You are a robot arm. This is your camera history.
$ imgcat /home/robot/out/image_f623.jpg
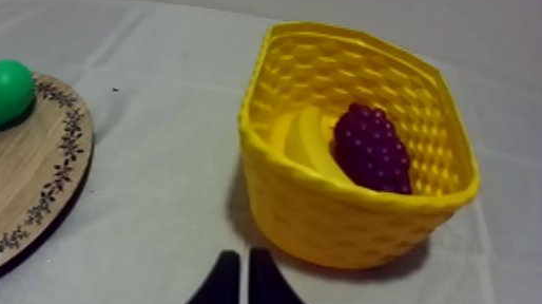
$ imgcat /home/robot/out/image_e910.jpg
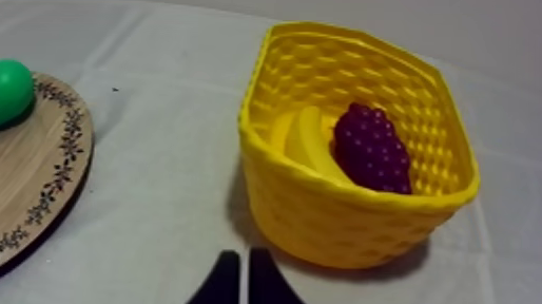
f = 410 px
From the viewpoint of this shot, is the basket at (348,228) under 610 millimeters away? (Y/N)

Y.

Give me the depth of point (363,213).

251 millimeters.

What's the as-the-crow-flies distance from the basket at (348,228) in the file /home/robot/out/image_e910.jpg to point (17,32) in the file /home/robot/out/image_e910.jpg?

545 millimeters.

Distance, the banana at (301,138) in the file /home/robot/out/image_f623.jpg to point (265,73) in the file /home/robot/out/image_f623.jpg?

80 millimeters.

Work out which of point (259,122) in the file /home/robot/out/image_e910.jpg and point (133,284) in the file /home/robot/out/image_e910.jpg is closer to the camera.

Point (133,284) in the file /home/robot/out/image_e910.jpg.

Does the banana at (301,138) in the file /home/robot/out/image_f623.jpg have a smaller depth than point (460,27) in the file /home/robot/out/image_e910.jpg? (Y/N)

Y.

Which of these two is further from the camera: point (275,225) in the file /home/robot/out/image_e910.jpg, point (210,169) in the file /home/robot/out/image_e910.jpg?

Point (210,169) in the file /home/robot/out/image_e910.jpg.

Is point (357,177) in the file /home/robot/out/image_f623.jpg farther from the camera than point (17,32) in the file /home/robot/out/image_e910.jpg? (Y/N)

N.

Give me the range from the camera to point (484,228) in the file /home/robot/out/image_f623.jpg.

374 millimeters.

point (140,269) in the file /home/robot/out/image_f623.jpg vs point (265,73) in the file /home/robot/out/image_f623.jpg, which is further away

Point (265,73) in the file /home/robot/out/image_f623.jpg.

